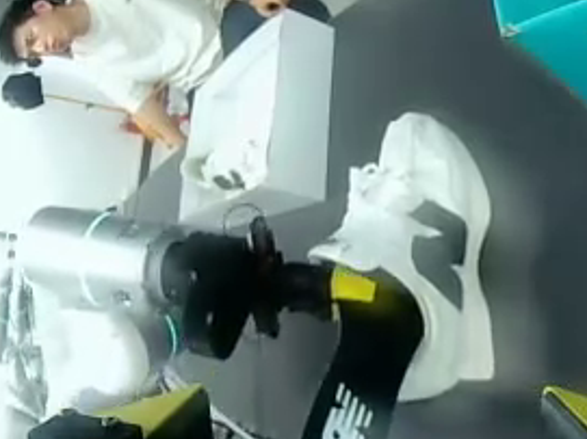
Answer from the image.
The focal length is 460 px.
Of the shoe @ x=432, y=215 and point x=128, y=96, the camera is closer to the shoe @ x=432, y=215.
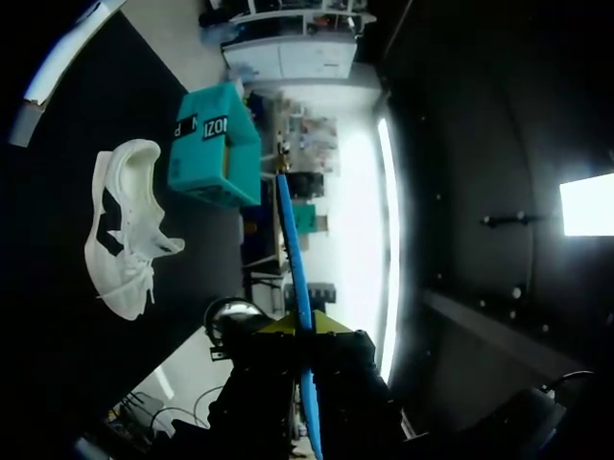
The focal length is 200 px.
Of the teal shoebox @ x=212, y=144 and point x=447, y=300, the camera is closer to the teal shoebox @ x=212, y=144.
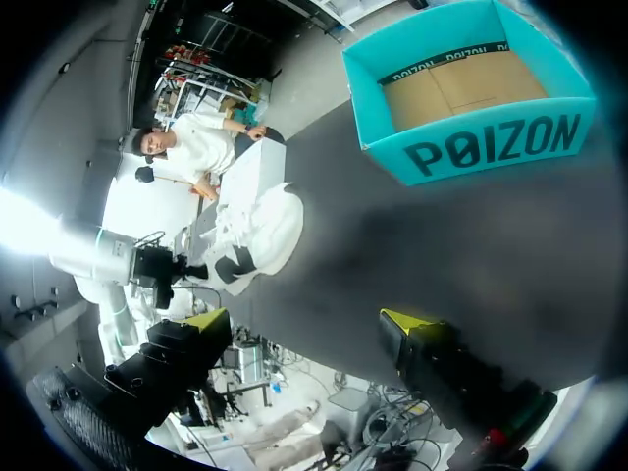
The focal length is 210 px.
Of point x=271, y=92 and point x=421, y=220, the camera is closer to point x=421, y=220.
